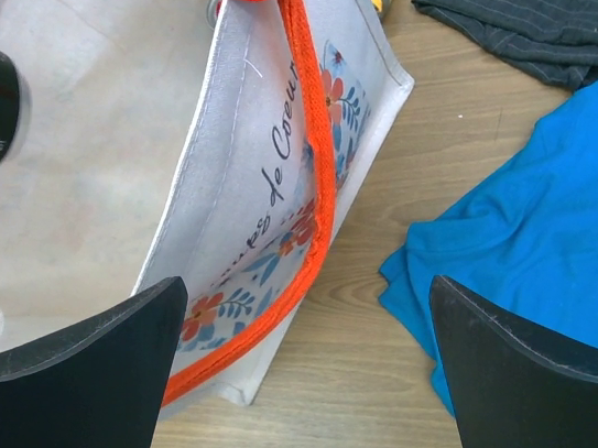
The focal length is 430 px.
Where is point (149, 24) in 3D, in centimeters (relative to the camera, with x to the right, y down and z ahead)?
(-11.1, -14.8, 32.6)

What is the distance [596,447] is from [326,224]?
22.2cm

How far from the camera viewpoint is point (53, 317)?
1.099 ft

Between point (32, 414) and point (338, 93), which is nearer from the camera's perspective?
point (32, 414)

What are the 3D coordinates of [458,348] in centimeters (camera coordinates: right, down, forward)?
(4.4, 3.4, 11.6)

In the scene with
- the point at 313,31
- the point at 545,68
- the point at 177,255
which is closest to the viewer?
the point at 177,255

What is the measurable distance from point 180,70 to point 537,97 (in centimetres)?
30.7

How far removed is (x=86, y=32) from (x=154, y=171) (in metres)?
0.121

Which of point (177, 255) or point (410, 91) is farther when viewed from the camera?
point (410, 91)

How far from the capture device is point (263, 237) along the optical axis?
0.245 m

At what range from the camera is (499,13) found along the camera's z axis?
0.376 m

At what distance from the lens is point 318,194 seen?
0.264 meters

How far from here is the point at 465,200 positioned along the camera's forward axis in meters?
0.358

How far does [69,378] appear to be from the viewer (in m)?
0.085

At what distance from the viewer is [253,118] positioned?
0.197 metres

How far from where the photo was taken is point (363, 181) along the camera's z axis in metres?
0.402

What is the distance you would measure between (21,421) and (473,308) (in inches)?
3.79

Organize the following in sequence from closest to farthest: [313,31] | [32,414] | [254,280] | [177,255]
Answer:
[32,414]
[177,255]
[313,31]
[254,280]

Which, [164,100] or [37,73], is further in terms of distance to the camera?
[164,100]

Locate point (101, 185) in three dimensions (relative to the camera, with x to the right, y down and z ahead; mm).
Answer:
(-156, -30, 350)

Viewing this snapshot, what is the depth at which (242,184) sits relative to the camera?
0.200 m

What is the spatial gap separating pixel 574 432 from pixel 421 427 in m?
0.312

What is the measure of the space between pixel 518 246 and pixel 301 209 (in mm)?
175
